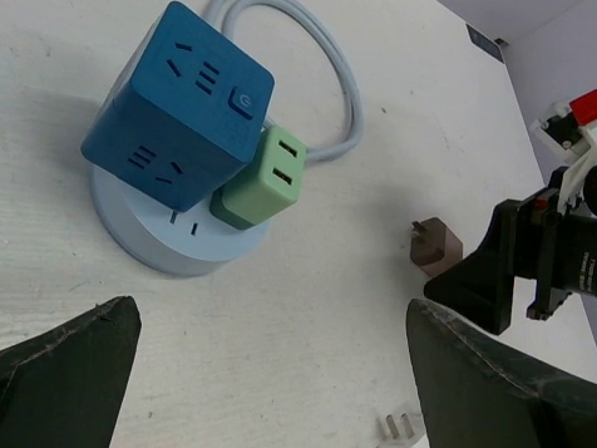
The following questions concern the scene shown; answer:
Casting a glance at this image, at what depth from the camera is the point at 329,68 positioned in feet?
1.464

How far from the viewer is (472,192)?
56.4 centimetres

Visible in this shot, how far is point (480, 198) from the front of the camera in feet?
1.885

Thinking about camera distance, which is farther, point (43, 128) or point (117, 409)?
point (43, 128)

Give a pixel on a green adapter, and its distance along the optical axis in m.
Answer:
(260,178), 0.237 m

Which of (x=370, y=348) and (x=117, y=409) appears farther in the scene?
(x=370, y=348)

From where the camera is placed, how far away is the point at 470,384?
95mm

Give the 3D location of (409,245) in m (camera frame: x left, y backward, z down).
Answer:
(-0.099, -0.441, 0.019)

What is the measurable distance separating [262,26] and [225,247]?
0.218m

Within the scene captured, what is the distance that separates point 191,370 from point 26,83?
0.171 meters

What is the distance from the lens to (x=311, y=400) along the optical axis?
307mm

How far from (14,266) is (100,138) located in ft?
0.232

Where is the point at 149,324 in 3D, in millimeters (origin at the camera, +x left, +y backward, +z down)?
(77, -251, 52)

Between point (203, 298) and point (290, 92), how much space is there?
0.194m

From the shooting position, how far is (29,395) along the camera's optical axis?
0.286 feet

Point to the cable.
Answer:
[351, 88]

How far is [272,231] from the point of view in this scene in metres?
0.333

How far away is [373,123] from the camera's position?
46.7 centimetres

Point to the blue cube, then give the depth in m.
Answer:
(178, 106), 0.198 m

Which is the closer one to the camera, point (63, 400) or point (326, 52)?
point (63, 400)
